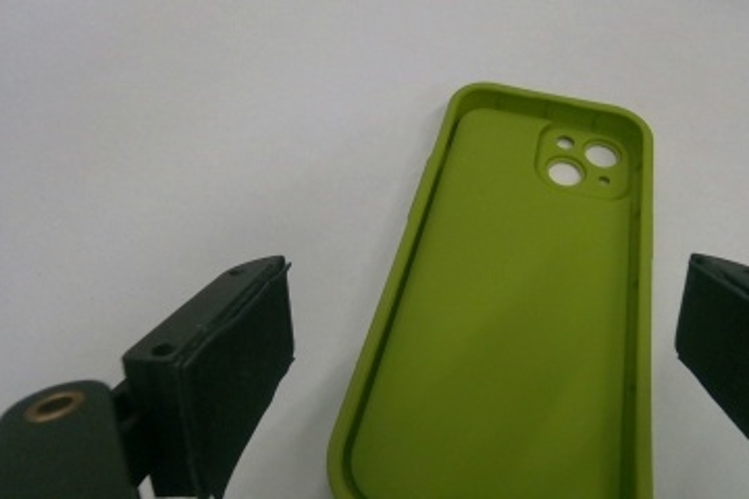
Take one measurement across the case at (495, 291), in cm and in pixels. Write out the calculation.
Actual size: about 8.1 cm
Edges: (383, 291), (650, 291)
Apparent size = 650 - 383 = 267 px
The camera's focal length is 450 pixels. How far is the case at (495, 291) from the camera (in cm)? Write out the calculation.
Depth = focal length * actual size / apparent size = 450 * 8.1 / 267 = 13.7 cm
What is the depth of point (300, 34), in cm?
21.3
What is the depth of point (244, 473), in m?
0.115
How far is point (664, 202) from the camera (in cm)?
16.4
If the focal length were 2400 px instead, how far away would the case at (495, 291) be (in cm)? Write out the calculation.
Depth = focal length * actual size / apparent size = 2400 * 8.1 / 267 = 72.8 cm
